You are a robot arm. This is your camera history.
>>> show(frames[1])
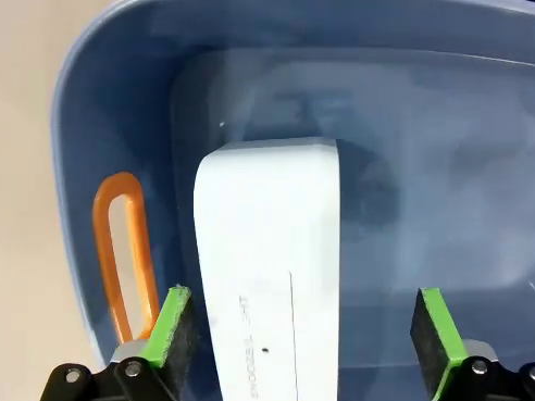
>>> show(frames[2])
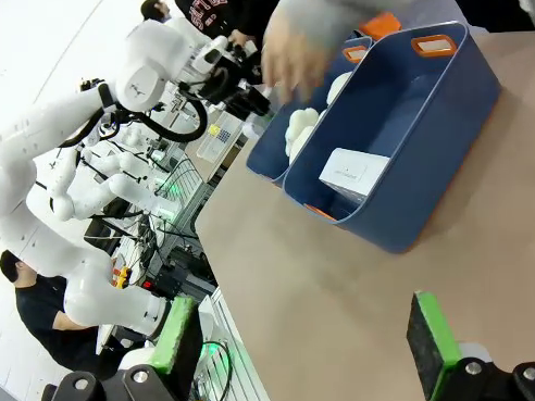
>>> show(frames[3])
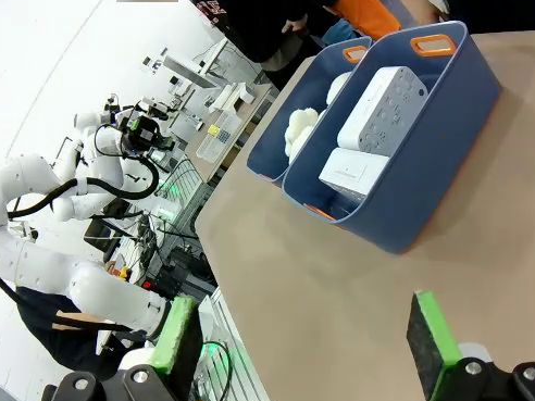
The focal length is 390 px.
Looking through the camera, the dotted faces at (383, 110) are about 43.9 centimetres away.
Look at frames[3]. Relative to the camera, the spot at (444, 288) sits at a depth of 34.6 centimetres.
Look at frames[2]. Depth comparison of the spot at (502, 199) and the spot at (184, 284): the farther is the spot at (184, 284).
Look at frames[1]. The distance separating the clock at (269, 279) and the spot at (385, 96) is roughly 10.5 centimetres.
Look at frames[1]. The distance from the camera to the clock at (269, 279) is 12.8 centimetres.
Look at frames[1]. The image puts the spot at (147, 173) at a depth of 17.1 centimetres.
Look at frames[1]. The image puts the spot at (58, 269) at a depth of 23.7 centimetres.
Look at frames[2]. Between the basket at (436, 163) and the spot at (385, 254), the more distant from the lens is the spot at (385, 254).
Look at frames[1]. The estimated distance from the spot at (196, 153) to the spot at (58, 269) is 13.2 centimetres.
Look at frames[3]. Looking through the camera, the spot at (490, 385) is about 9.0 centimetres away.
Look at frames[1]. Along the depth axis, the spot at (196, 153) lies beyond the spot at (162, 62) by 3.5 centimetres.
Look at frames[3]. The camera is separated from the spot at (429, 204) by 39.6 centimetres.
